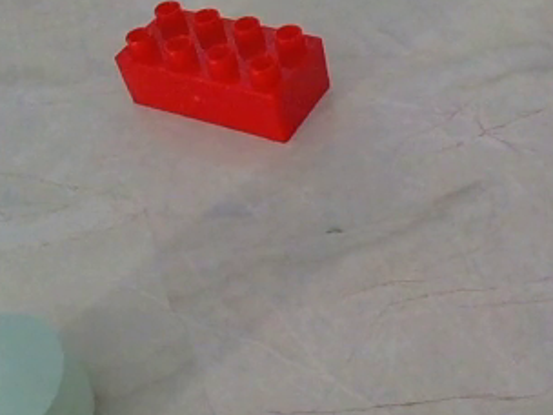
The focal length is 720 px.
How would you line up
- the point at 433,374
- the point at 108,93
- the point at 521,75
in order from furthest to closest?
the point at 108,93 > the point at 521,75 > the point at 433,374

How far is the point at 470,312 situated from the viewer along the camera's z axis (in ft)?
0.583

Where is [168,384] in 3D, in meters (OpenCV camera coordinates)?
(-0.027, 0.045, 0.181)

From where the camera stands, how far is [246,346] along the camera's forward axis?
0.605 feet

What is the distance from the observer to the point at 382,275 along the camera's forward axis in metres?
0.191

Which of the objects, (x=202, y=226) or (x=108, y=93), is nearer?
(x=202, y=226)

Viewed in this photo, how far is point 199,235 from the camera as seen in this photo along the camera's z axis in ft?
0.704

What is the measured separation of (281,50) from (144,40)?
0.158ft

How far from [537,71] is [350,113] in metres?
0.064

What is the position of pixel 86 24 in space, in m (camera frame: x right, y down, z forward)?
(-0.075, -0.072, 0.307)

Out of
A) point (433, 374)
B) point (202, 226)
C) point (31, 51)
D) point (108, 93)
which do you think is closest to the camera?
point (433, 374)

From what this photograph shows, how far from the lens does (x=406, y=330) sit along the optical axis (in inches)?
7.01

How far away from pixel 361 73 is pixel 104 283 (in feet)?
0.368

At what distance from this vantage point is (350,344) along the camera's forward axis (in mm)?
178

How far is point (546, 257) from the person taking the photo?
0.185 metres

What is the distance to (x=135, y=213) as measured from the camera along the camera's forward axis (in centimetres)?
22.6

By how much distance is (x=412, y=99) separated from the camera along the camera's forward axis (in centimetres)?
23.8

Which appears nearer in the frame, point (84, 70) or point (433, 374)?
point (433, 374)

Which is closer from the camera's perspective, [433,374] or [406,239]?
[433,374]

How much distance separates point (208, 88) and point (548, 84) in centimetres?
11.0

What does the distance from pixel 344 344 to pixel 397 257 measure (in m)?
0.031

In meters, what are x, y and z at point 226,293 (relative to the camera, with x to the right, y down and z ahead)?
(-0.013, 0.024, 0.198)
